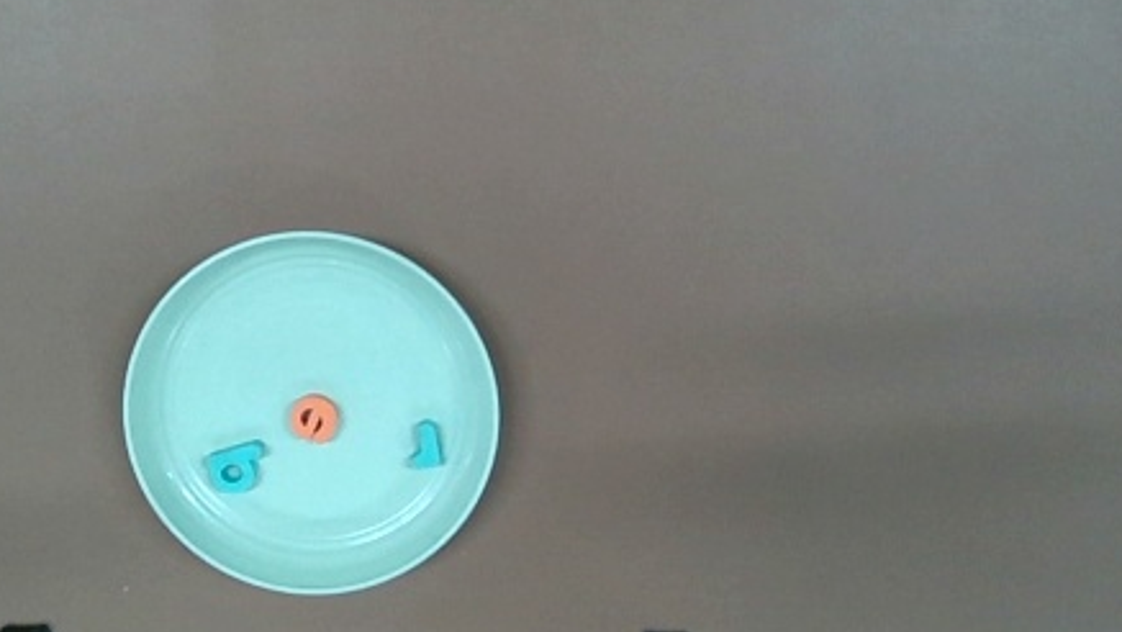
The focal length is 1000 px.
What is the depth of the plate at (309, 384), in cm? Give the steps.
Physical size ≈ 19.9 cm
Edge pixels: (124, 412), (499, 412)
Size in the image = 499 − 124 = 375 px
Depth = focal length × physical size / size in the image = 1000 × 19.9 / 375 = 53.1 cm
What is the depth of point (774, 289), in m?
0.533
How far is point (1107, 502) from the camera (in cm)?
54.7
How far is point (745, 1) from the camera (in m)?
0.509
